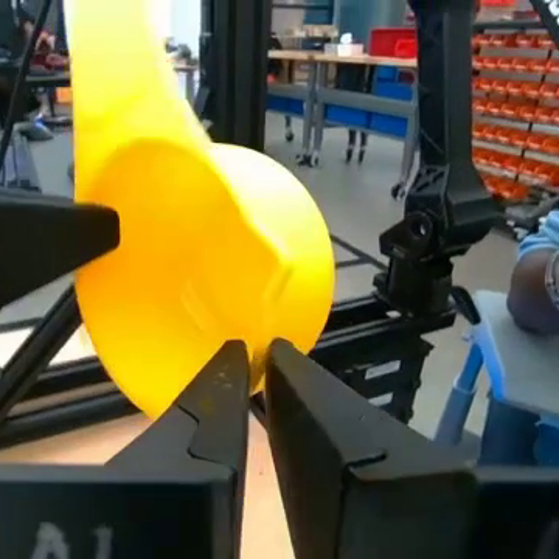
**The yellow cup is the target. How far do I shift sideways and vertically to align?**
0.8 centimeters to the left, 1.4 centimeters up

